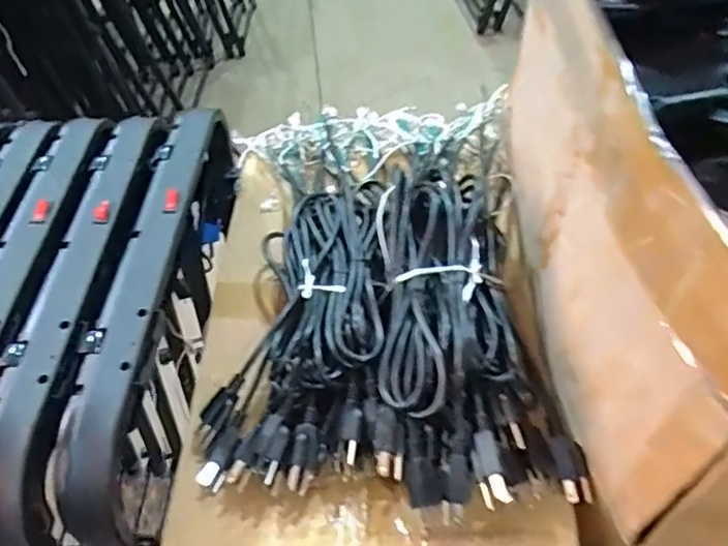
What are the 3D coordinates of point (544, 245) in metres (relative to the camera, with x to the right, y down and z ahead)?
(0.170, -0.026, 0.574)

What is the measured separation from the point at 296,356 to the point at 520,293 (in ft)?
0.842

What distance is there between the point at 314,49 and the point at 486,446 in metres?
2.523

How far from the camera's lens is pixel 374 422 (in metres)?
0.513

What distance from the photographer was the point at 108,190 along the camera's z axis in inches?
23.44

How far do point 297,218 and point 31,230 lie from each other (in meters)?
0.257

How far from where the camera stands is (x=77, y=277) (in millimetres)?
534

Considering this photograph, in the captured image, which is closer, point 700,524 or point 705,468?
point 705,468

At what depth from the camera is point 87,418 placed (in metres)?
0.450

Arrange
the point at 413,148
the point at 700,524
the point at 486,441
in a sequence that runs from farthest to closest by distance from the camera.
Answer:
the point at 413,148
the point at 486,441
the point at 700,524

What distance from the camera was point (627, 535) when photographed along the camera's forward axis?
445 millimetres

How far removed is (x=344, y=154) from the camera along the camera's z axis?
772 mm

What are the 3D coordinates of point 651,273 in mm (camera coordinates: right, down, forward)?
(171, 0, 362)

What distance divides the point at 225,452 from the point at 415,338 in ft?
0.635

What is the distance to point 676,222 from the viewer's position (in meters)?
0.332

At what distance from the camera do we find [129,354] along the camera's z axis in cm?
47.1

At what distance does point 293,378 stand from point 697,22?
45.2 centimetres

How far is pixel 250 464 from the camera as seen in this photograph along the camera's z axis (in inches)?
20.13

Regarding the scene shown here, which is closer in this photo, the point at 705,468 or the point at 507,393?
the point at 705,468

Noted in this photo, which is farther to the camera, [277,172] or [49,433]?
[277,172]

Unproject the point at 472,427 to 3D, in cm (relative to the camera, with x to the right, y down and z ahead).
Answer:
(8.6, 12.4, 48.6)

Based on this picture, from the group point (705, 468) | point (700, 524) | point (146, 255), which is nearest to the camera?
point (705, 468)

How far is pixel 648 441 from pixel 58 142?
24.64 inches
